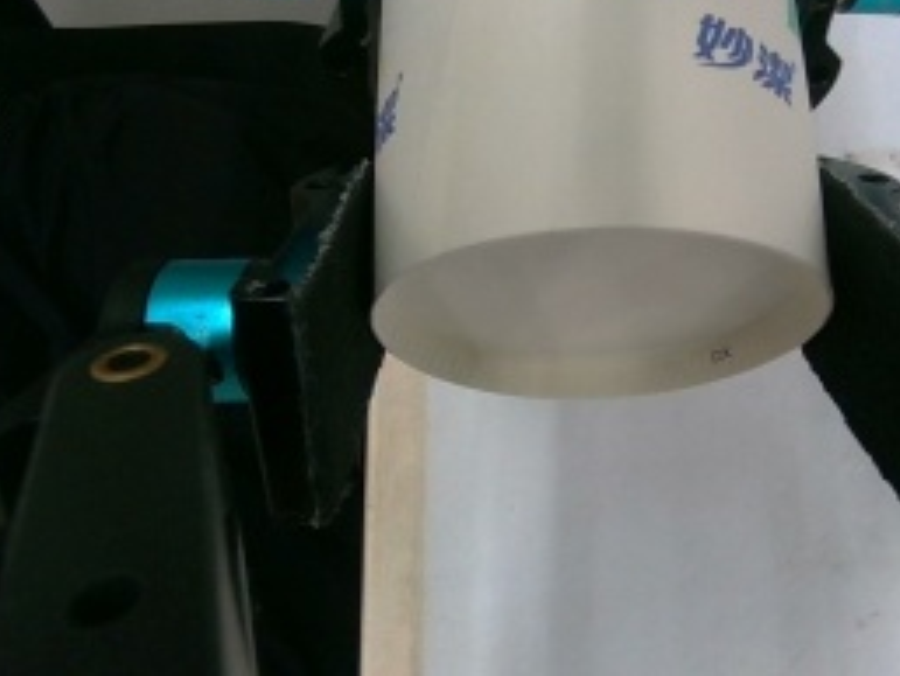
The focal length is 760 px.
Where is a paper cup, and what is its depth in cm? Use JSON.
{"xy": [597, 211], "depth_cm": 7.4}
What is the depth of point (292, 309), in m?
0.074
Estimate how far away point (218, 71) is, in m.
0.452
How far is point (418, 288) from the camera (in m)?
0.086
